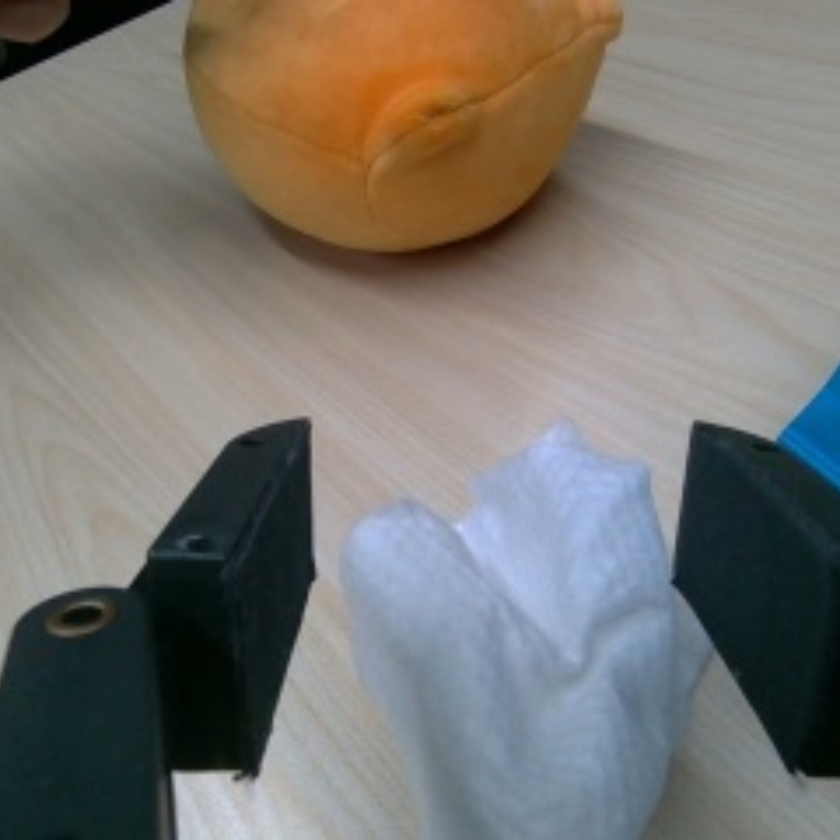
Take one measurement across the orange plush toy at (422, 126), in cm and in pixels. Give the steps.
Real size ≈ 12.2 cm
Endpoints: (201, 126), (572, 126)
Size in the image = 572 - 201 = 371 px
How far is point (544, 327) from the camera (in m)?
0.241
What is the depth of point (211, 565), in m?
0.069
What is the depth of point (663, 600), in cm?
12.8
